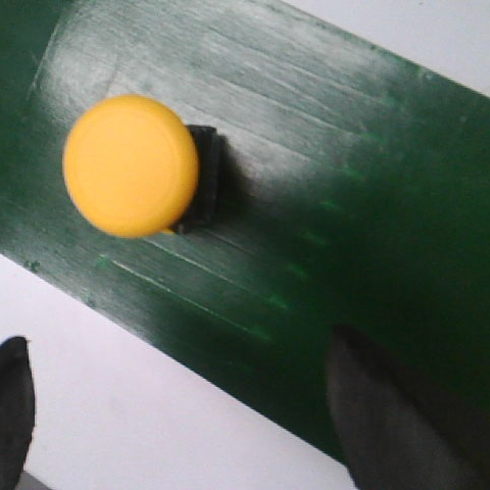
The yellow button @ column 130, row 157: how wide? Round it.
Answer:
4 centimeters
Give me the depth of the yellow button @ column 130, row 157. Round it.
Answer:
14 centimeters
